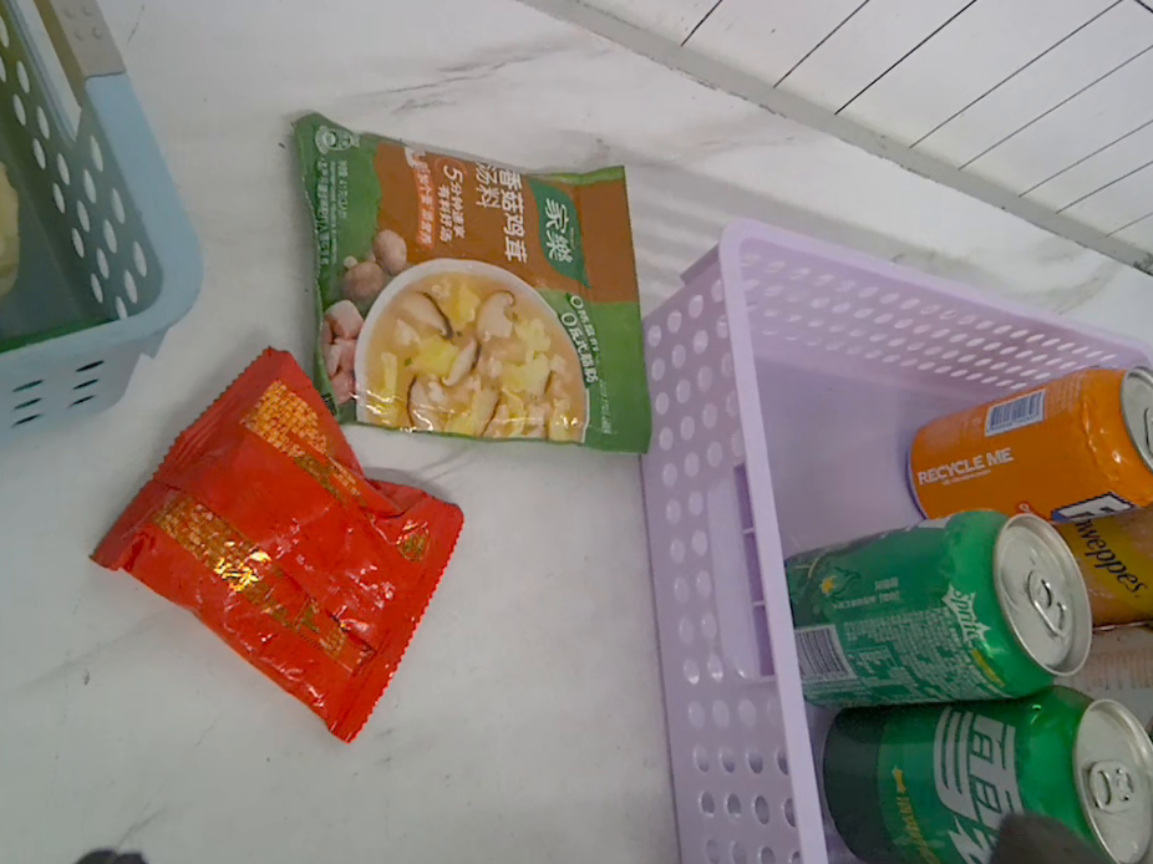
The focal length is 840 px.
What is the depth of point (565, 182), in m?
0.382
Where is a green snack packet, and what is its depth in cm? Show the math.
Position in the image: (477, 278)
Edge pixels: (456, 435), (484, 161)
Apparent span = √((484 - 456)² + (435 - 161)²) = 275 px
Actual span ≈ 11.5 cm
Distance from the camera = focal length · actual span / apparent span = 840 · 11.5 / 275 = 35.1 cm
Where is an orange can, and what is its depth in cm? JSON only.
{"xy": [1075, 448], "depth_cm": 38.1}
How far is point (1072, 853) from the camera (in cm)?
8.2
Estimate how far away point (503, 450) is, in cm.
34.2
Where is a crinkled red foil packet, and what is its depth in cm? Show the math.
Position in the image: (303, 552)
Edge pixels: (173, 444), (417, 622)
Apparent span = √((417 - 173)² + (622 - 444)²) = 302 px
Actual span ≈ 9.8 cm
Distance from the camera = focal length · actual span / apparent span = 840 · 9.8 / 302 = 27.3 cm
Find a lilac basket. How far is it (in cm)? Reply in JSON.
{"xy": [809, 350], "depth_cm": 42.5}
